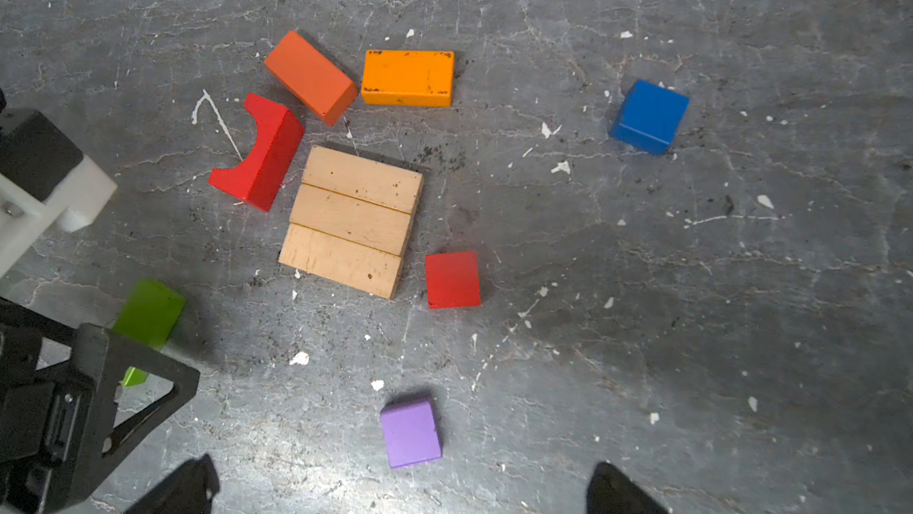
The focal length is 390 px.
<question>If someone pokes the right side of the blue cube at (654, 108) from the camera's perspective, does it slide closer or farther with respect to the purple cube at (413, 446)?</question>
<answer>Closer</answer>
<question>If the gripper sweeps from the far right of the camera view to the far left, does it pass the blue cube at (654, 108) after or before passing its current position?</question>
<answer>Before</answer>
